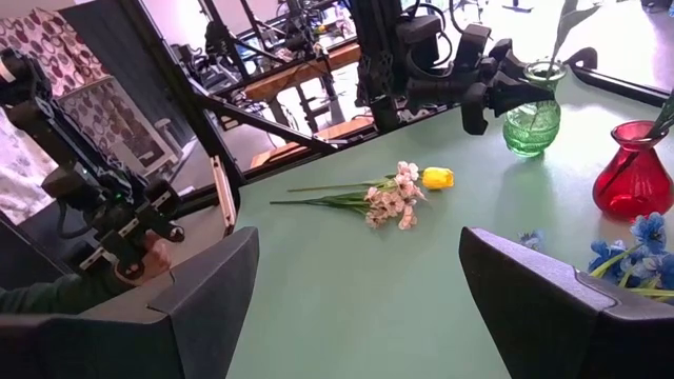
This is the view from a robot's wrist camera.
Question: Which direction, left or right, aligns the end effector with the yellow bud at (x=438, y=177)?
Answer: I'm going with right.

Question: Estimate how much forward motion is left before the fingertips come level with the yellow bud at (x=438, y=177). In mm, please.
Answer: The yellow bud at (x=438, y=177): 396 millimetres.

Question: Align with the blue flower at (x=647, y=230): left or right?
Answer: Looks like right.

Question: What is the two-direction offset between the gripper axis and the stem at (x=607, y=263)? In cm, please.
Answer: Aligning the claw with the stem at (x=607, y=263) in the gripper frame takes 20.6 centimetres right and 9.7 centimetres down.

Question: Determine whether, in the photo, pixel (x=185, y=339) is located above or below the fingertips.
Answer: Pixel (x=185, y=339) appears below the fingertips in the photo.

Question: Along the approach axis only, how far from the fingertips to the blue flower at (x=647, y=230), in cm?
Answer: That'd be 12.8 centimetres.

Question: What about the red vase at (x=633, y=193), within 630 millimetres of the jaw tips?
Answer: yes

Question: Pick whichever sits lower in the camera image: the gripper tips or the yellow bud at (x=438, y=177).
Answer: The gripper tips are lower in the camera image.

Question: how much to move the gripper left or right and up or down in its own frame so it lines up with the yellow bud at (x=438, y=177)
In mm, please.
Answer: The gripper should go 145 millimetres right and 114 millimetres down.

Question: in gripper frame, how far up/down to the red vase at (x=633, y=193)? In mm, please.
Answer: The up/down offset of the red vase at (x=633, y=193) from the tool axis, in the gripper's frame, is 76 millimetres down.

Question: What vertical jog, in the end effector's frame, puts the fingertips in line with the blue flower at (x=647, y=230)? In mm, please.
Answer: It's 62 millimetres down.

